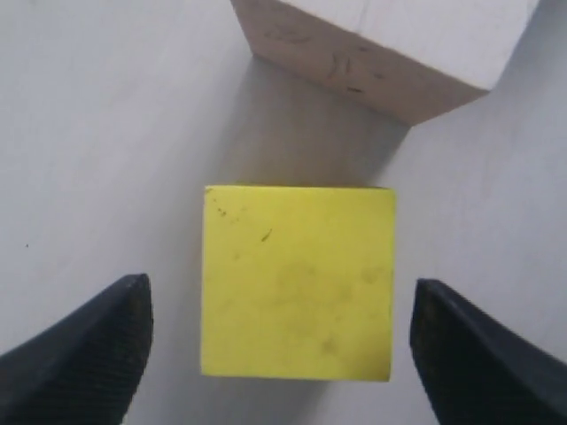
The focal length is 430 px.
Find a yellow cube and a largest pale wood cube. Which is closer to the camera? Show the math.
Yellow cube: at (298, 261), depth ≈ 13.5 cm
Largest pale wood cube: at (414, 59), depth ≈ 11.4 cm
Depths: 11.4 < 13.5
Closer: largest pale wood cube
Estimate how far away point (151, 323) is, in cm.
12.0
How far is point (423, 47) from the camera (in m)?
0.11
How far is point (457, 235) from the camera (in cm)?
19.4
